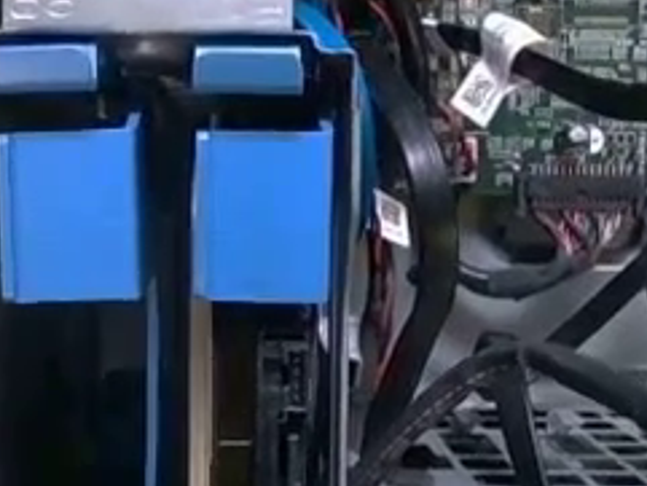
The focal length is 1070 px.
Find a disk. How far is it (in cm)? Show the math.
Position in the image: (264, 216)
Endpoints: (263, 132), (263, 302)
Apparent size = 302 - 132 = 170 px
Physical size ≈ 2.6 cm
Distance from the camera = focal length × physical size / apparent size = 1070 × 2.6 / 170 = 16.4 cm
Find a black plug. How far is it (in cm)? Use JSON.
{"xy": [293, 430], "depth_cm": 16.8}
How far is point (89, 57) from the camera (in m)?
0.156
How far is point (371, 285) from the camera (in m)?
0.218
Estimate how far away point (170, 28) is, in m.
0.159
